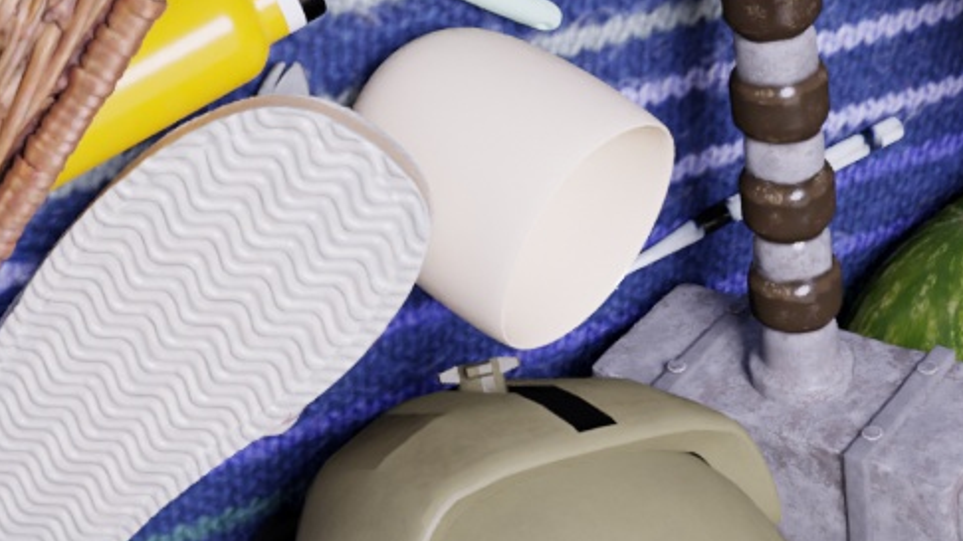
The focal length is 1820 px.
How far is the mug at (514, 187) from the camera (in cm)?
67.0
